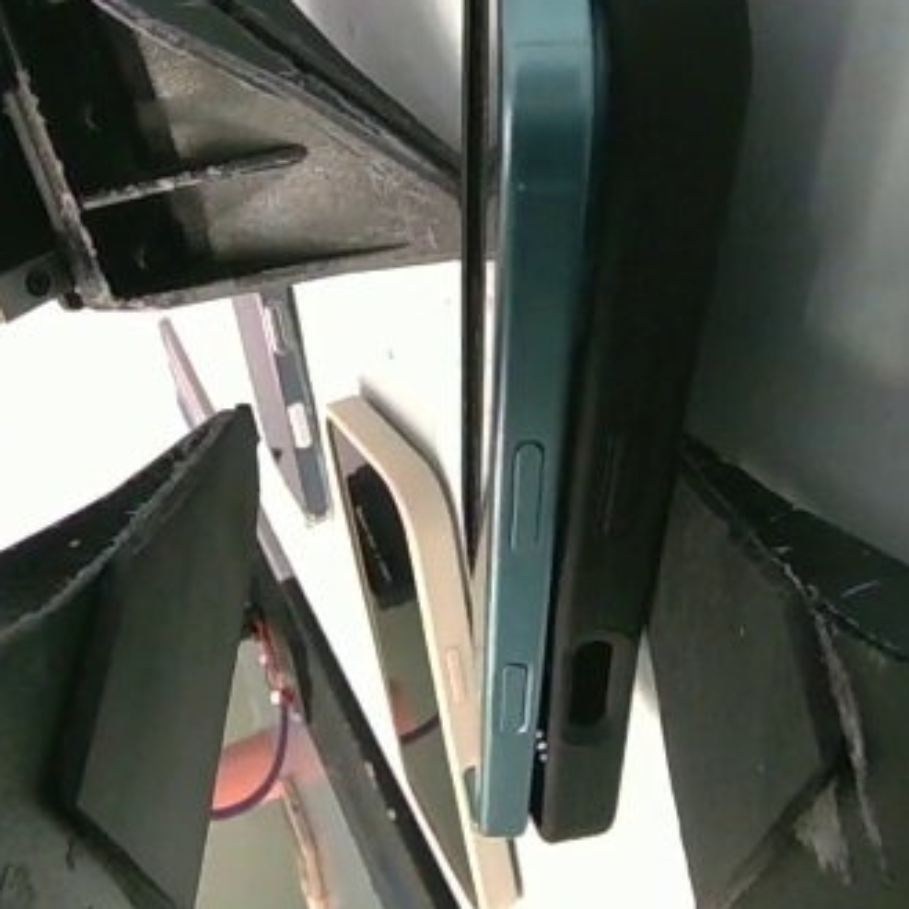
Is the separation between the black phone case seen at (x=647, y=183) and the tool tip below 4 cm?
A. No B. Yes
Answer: A.
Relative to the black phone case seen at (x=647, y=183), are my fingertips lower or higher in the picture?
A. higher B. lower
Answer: B.
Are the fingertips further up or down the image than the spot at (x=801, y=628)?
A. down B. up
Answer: B.
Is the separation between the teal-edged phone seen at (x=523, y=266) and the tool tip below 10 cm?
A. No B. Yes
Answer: B.
